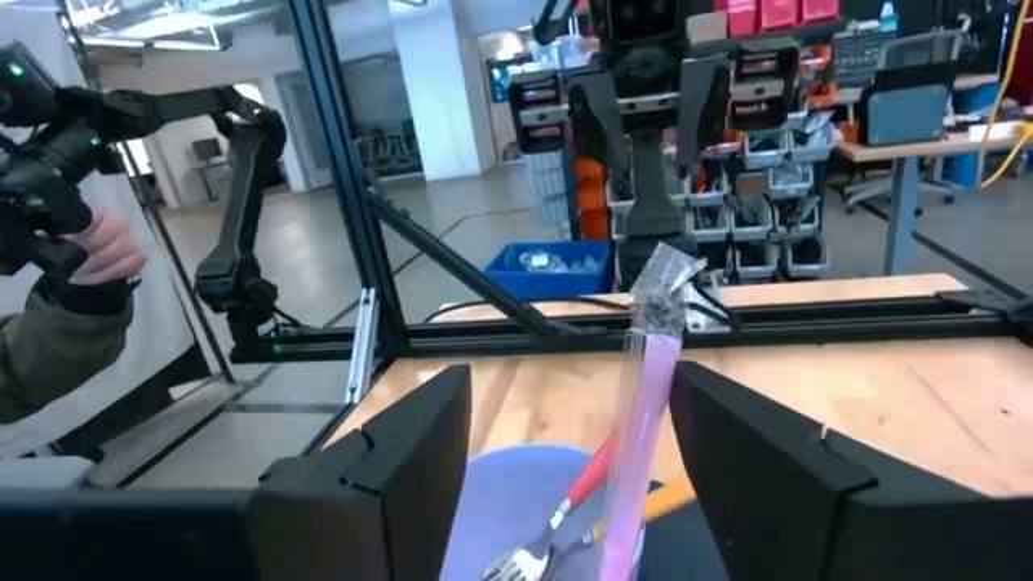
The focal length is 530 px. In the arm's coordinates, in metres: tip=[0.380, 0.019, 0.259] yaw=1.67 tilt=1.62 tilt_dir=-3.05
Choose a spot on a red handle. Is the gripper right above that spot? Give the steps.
Red handle: pixel (593, 473)
Where the gripper would land: below the image
Error right in the image ≈ 0.012 m
Error up in the image ≈ 0.193 m
Image right, in the arm's axes = (cos(yaw), sin(yaw)) = (cos(1.67), sin(1.67)) = (-0.099, 0.995)
Image up, in the arm's axes = (-sin(yaw), cos(yaw)) = (-0.995, -0.099)
Move = error right × image right + error up × image up = 0.012 × (-0.099, 0.995) + 0.193 × (-0.995, -0.099) = (-0.193, -0.007) m
Goal = tip + move = (0.380, 0.019) + (-0.193, -0.007) = (0.187, 0.012) m
Length of the move = √((-0.193)² + (-0.007)²) = 0.193 m
Lined up (within 0.02 m)? 0.193 ≥ 0.02, so no
